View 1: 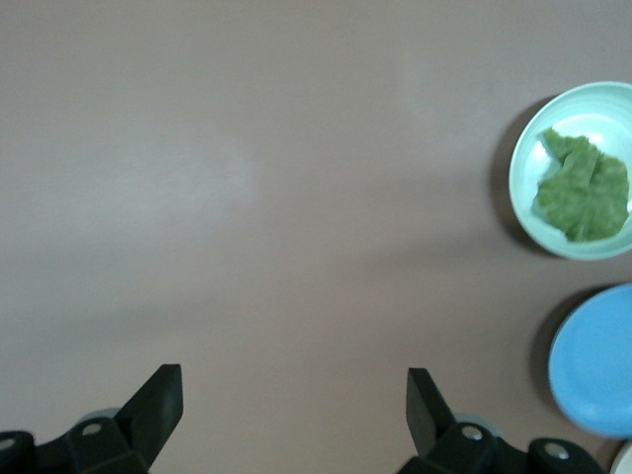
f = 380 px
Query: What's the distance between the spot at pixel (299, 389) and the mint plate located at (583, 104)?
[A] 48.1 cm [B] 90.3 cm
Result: A
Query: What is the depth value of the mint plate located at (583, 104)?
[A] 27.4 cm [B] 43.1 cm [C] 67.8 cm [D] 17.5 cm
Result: B
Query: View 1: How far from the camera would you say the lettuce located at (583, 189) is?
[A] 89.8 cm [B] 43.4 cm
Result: B
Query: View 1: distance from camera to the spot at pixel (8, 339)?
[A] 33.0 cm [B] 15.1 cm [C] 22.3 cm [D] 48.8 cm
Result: D
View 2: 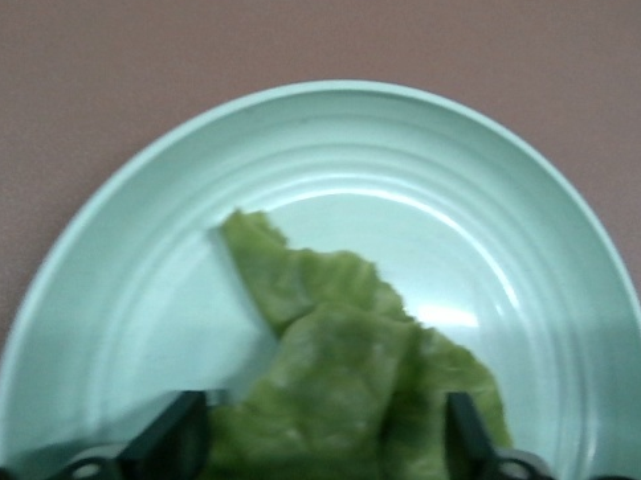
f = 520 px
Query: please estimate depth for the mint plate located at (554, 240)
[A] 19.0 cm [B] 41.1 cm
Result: A
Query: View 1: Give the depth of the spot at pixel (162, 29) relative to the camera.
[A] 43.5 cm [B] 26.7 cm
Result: A
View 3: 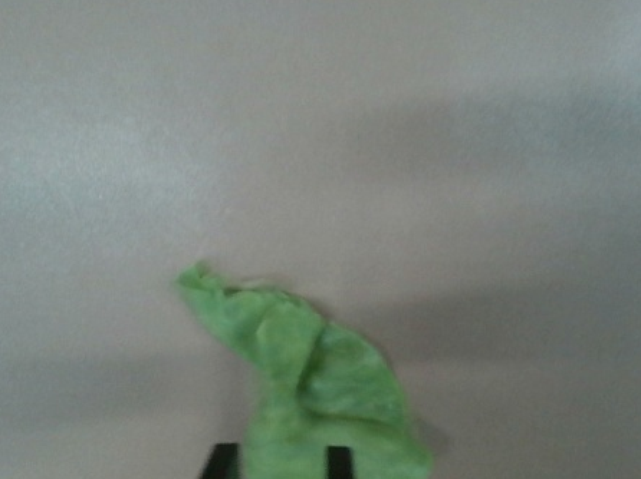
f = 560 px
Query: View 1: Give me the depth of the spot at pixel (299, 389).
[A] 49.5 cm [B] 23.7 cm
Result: A
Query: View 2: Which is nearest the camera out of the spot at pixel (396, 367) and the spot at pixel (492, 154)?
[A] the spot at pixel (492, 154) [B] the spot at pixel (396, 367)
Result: B
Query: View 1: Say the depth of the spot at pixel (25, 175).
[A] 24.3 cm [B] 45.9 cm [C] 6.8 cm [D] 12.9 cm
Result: B
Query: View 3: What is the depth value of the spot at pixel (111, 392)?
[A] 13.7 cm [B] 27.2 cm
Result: B
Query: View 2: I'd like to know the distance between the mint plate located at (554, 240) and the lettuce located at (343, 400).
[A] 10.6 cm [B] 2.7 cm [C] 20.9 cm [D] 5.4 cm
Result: A
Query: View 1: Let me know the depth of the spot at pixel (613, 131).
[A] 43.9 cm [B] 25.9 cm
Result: A
